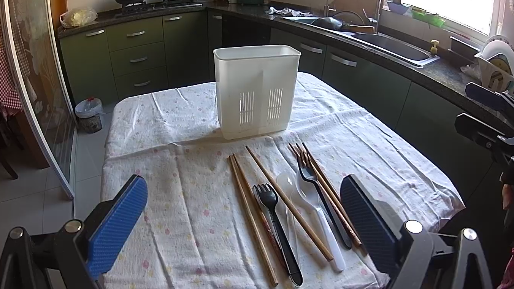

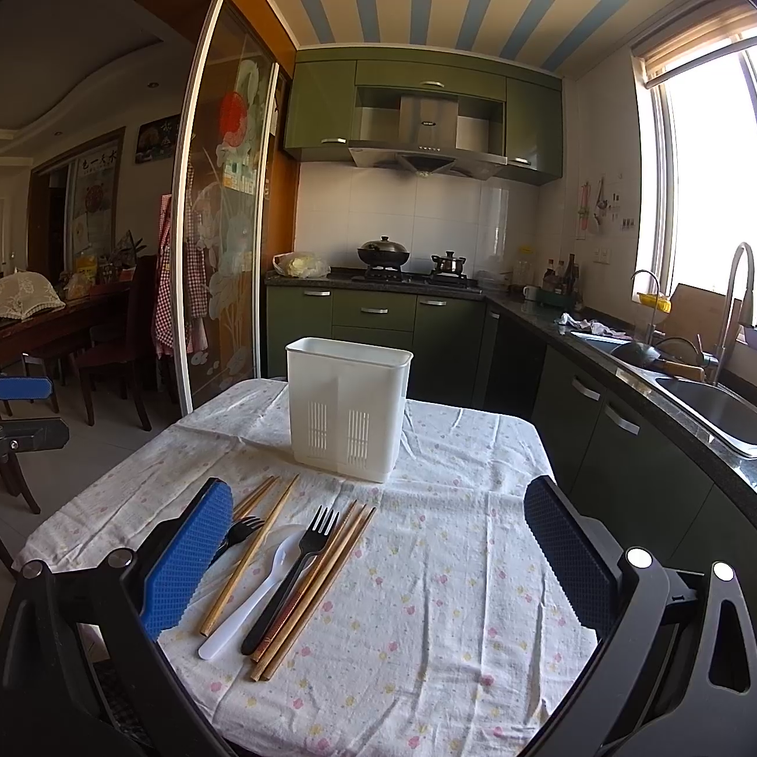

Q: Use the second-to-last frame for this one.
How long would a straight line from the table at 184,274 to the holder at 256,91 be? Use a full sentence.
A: The distance of the table at 184,274 from the holder at 256,91 is about 301 millimeters.
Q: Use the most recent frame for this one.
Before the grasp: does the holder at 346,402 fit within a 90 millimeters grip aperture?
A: no
